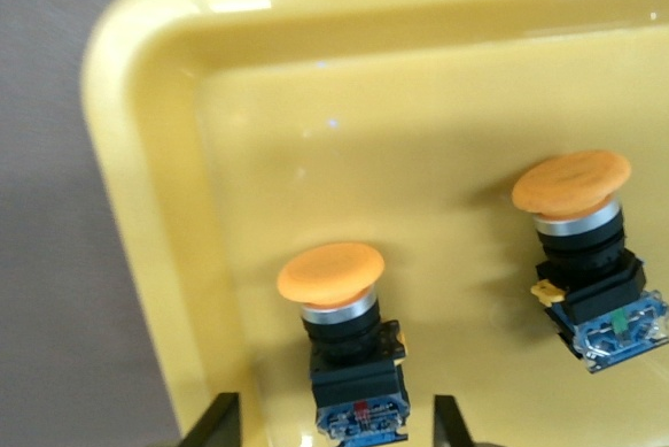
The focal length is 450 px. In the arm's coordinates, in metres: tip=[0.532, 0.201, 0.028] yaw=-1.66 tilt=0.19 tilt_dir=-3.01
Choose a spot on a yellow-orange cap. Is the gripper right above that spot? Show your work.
Yellow-orange cap: at (332, 274)
Going straight down, the gripper lands at: (340, 404)
Gap right in the picture ≈ -0.002 m
Gap up in the picture ≈ 0.051 m
Picture right, in the arm's axes = (cos(yaw), sin(yaw)) = (cos(-1.66), sin(-1.66)) = (-0.089, -0.996)
Picture up, in the arm's axes = (-sin(yaw), cos(yaw)) = (0.996, -0.089)
Move = gap right × picture right + gap up × picture up = -0.002 × (-0.089, -0.996) + 0.051 × (0.996, -0.089) = (0.051, -0.003) m
New position = tip + move = (0.532, 0.201) + (0.051, -0.003) = (0.583, 0.198) m
Length of the move = √(0.051² + (-0.003)²) = 0.051 m
Lined up (within 0.02 m)? 0.051 ≥ 0.02, so no
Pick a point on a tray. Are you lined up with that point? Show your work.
Tray: at (458, 126)
Going straight down, the gripper lands at: (340, 404)
Gap right in the picture ≈ 0.047 m
Gap up in the picture ≈ 0.101 m
Picture right, in the arm's axes = (cos(yaw), sin(yaw)) = (cos(-1.66), sin(-1.66)) = (-0.089, -0.996)
Picture up, in the arm's axes = (-sin(yaw), cos(yaw)) = (0.996, -0.089)
Move = gap right × picture right + gap up × picture up = 0.047 × (-0.089, -0.996) + 0.101 × (0.996, -0.089) = (0.096, -0.056) m
New position = tip + move = (0.532, 0.201) + (0.096, -0.056) = (0.628, 0.145) m
Length of the move = √(0.096² + (-0.056)²) = 0.111 m
Lined up (within 0.02 m)? 0.111 ≥ 0.02, so no
